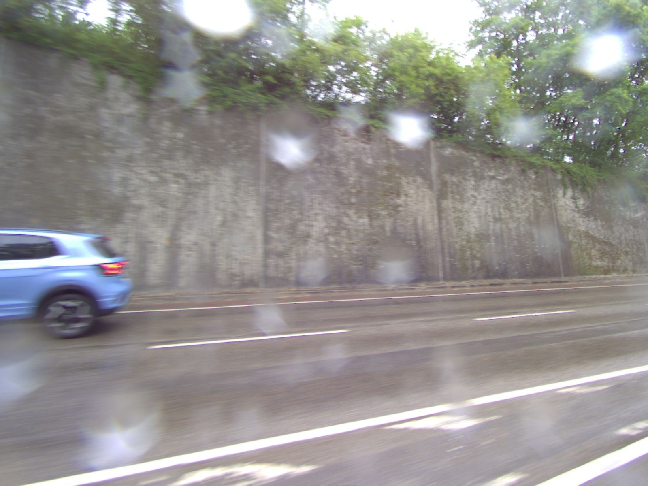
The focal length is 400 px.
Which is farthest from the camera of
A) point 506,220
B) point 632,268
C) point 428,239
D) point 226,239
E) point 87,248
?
point 632,268

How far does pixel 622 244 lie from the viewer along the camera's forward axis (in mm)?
17223

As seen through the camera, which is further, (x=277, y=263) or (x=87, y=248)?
(x=277, y=263)

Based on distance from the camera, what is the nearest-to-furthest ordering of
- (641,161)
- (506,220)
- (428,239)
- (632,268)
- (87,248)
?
(87,248) < (428,239) < (506,220) < (632,268) < (641,161)

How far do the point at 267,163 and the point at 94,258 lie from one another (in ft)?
19.6

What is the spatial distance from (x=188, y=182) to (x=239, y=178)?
1342mm

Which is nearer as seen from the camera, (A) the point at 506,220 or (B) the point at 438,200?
(B) the point at 438,200

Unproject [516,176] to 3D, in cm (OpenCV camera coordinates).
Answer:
(767, -254, 1537)

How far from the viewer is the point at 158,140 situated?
10.5m

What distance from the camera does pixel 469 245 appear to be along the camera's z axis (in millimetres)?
13827

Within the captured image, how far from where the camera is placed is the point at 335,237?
39.1 feet

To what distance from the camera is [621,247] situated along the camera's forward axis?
17.1m

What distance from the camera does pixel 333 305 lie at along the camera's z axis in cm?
1163

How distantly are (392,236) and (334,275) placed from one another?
2398 millimetres

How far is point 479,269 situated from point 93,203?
38.7 feet

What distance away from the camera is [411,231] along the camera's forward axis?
42.6 feet

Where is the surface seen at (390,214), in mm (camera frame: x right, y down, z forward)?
(2182, -886, 12816)

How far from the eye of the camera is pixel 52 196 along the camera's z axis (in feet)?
31.0

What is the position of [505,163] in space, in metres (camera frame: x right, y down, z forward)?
(7.19, -3.03, 15.31)

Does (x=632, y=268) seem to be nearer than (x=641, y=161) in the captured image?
Yes

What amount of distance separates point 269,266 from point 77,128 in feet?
18.2

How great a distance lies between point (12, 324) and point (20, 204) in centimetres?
448

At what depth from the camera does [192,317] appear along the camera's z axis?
1023 cm
